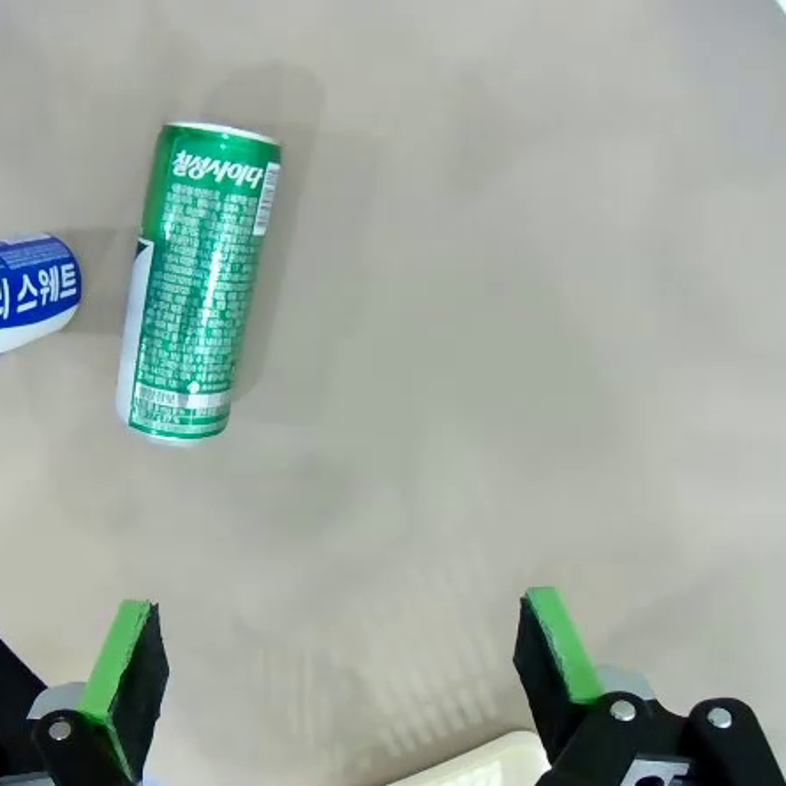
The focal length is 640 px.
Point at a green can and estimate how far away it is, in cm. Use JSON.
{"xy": [212, 185], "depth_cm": 22.9}
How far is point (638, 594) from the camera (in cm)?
31.9
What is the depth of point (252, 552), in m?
0.331
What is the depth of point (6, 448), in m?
0.327
